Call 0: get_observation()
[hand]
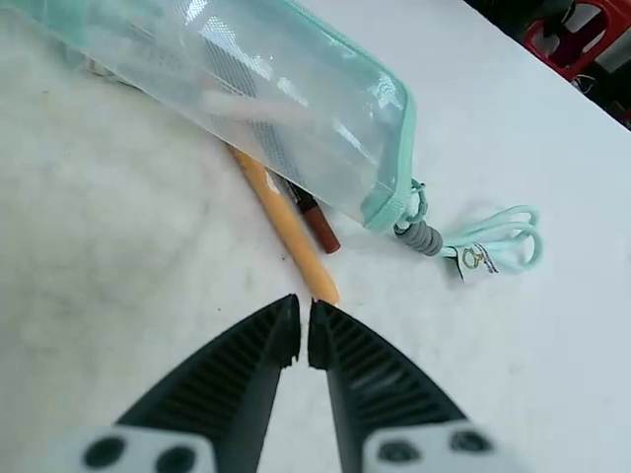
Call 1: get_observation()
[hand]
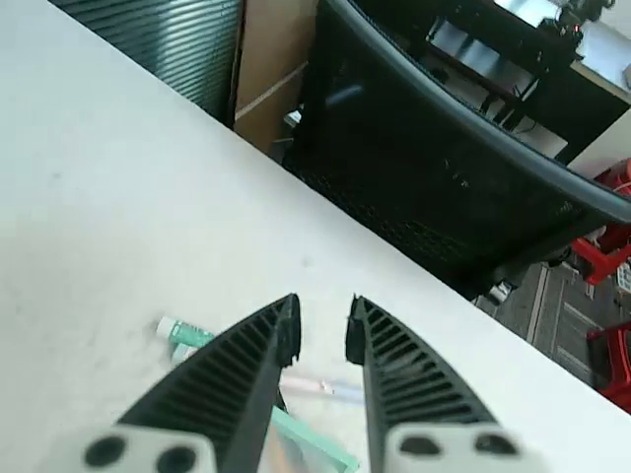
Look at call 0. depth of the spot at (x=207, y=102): 23 centimetres
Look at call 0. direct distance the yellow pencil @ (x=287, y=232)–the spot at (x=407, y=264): 8 centimetres
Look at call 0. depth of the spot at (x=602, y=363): 31 centimetres
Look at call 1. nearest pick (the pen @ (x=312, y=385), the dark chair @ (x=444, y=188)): the pen
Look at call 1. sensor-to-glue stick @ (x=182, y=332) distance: 39 centimetres
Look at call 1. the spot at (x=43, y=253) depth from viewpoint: 41 centimetres
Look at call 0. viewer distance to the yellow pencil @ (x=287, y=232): 23 centimetres
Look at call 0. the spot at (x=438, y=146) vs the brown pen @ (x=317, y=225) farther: the spot at (x=438, y=146)
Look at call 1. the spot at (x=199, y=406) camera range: 9 centimetres
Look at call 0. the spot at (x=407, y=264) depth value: 27 centimetres
